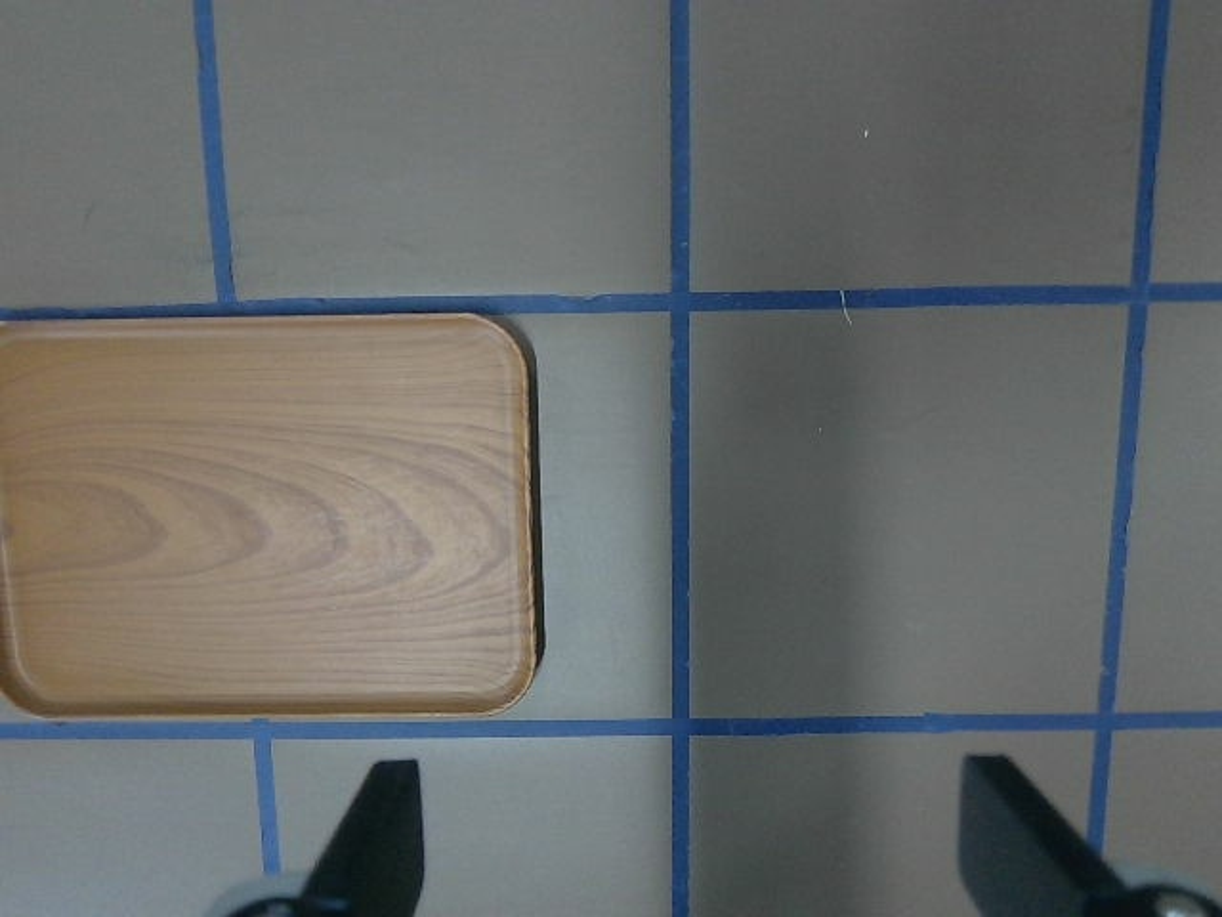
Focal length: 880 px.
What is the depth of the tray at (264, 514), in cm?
50.3
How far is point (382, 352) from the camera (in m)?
0.477
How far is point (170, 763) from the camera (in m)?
0.517
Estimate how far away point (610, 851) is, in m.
0.522
